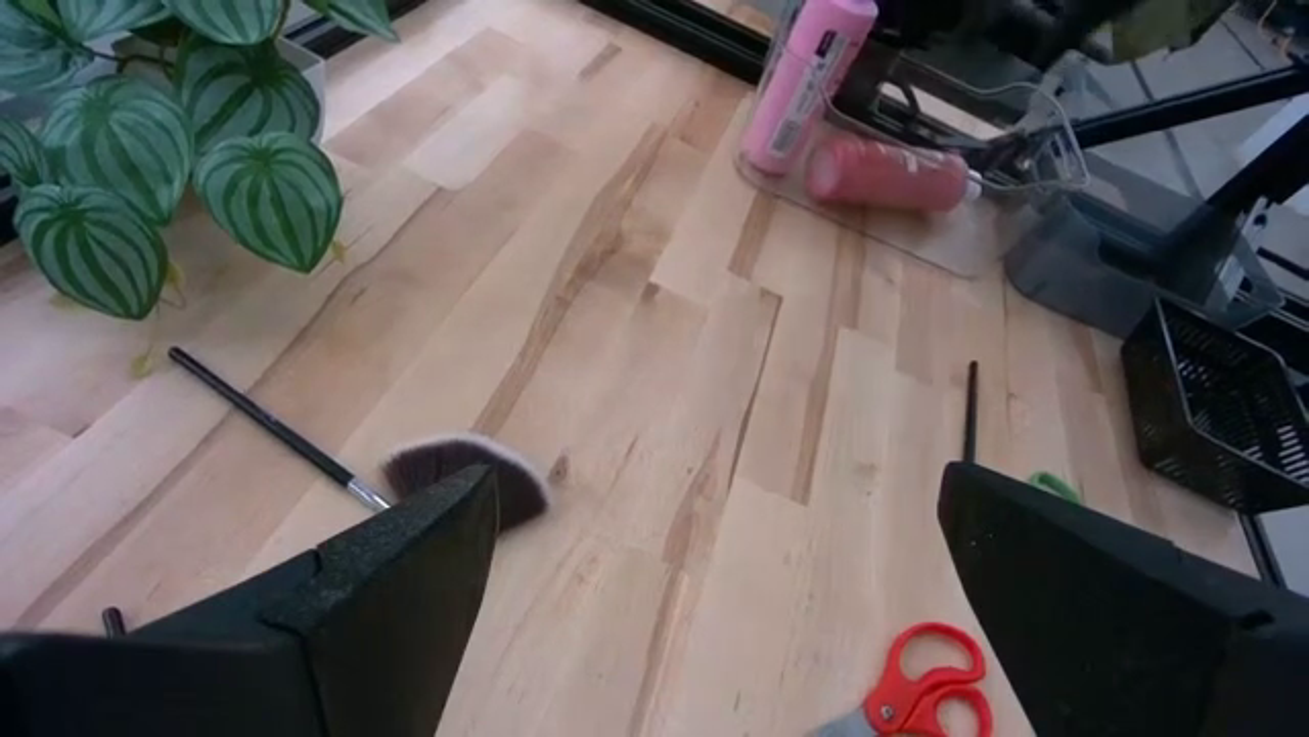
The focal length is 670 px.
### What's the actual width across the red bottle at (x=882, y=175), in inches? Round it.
Roughly 2 in

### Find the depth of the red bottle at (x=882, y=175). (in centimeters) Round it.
Roughly 53 cm

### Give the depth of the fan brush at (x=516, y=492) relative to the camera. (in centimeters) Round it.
Roughly 29 cm

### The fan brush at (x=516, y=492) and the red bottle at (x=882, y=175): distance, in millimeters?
Roughly 396 mm

